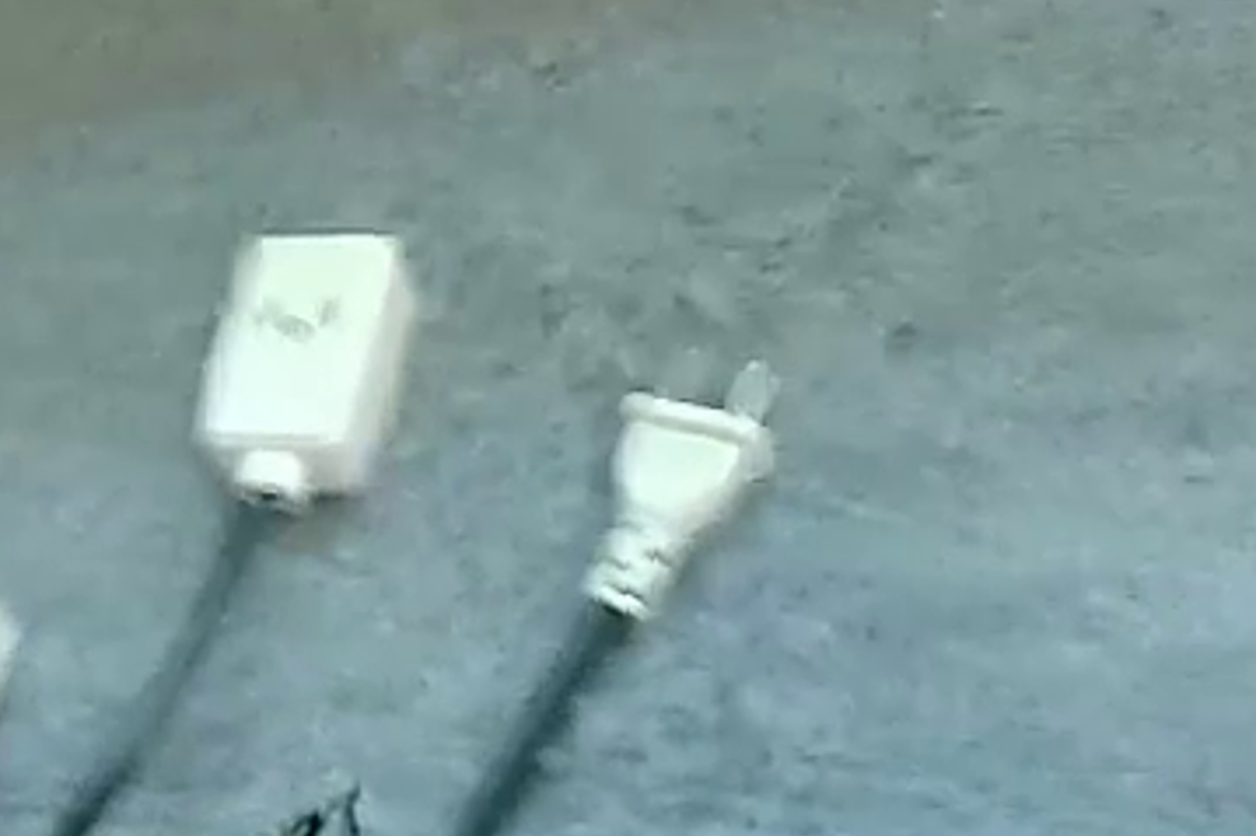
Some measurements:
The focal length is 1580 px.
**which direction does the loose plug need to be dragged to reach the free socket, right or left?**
left

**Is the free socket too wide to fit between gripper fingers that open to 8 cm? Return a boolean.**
false

